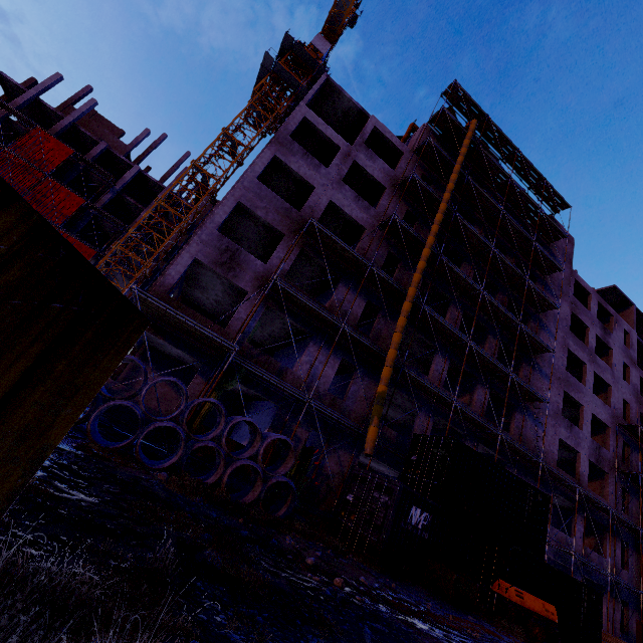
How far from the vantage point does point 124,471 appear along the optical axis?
700cm

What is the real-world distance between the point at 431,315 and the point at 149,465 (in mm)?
15976

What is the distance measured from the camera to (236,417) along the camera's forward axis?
33.0ft

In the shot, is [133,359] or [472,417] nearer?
[133,359]

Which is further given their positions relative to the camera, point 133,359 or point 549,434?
point 549,434

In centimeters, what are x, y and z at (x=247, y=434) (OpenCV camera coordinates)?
(-419, 642, 1825)

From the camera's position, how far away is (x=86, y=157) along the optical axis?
36.0 metres

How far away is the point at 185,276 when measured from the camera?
61.7 feet

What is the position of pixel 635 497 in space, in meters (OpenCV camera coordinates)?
(26.70, 15.00, 27.34)

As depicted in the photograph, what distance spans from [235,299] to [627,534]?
35.3m

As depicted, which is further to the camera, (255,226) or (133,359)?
(255,226)

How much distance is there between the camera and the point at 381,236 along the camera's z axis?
67.7 ft

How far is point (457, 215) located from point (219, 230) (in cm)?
1580

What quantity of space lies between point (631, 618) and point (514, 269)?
2689 cm

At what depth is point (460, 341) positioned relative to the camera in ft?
66.1

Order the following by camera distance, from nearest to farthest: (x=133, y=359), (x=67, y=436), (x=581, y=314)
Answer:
(x=67, y=436), (x=133, y=359), (x=581, y=314)

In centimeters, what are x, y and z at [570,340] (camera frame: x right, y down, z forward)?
(2181, 163, 2820)

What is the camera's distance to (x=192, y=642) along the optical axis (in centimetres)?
251

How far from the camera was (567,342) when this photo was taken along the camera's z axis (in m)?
27.9

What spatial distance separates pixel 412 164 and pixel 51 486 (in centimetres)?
2590

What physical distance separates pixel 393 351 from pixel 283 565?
10662 mm

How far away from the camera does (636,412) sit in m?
30.7

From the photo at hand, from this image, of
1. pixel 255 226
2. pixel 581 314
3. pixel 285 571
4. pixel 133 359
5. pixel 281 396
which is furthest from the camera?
pixel 581 314
